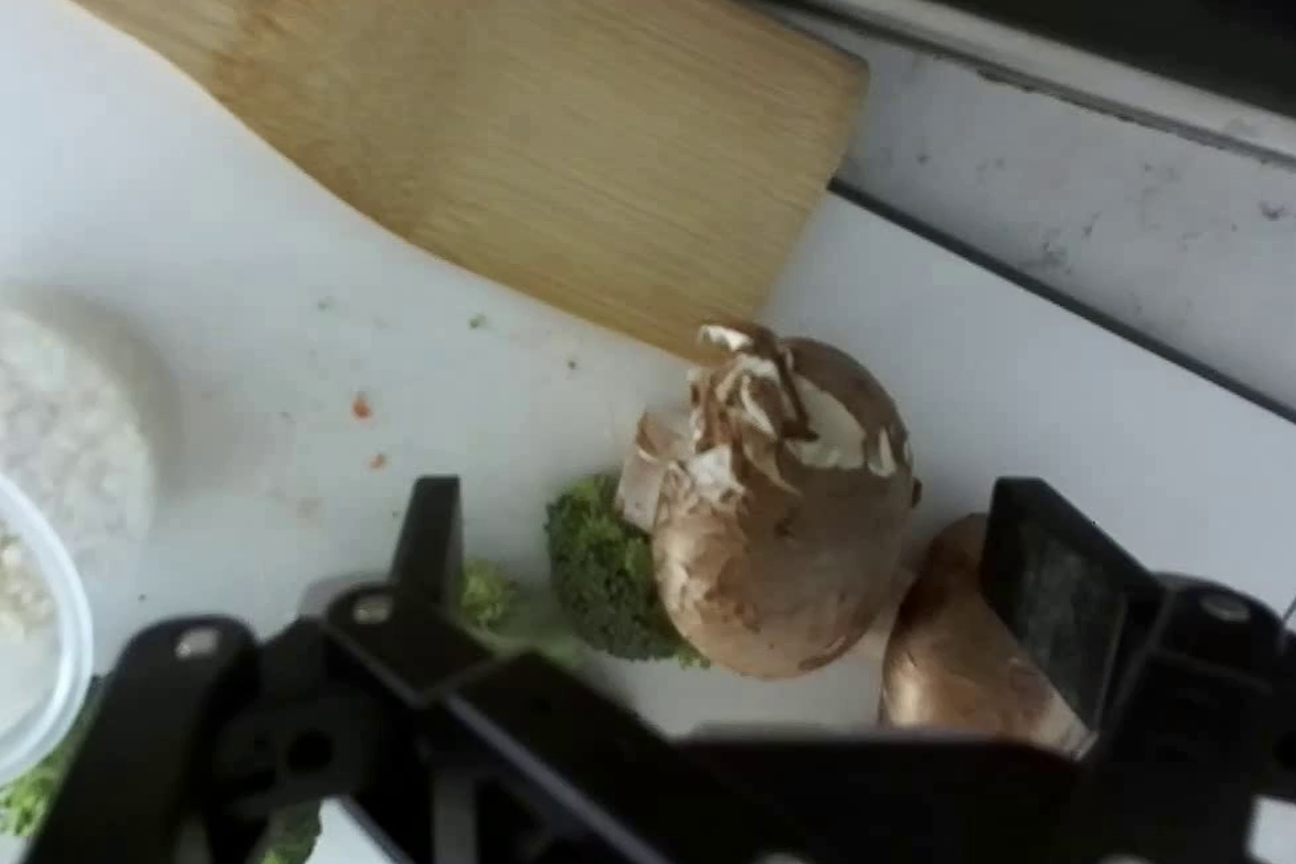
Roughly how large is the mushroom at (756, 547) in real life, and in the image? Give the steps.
Physical size ≈ 5.6 cm
Edge pixels: (726, 667), (808, 340)
Size in the image = √((808 − 726)² + (667 − 340)²) = 337 px
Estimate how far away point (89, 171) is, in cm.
16.8
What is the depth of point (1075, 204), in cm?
18.9
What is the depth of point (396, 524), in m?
0.199
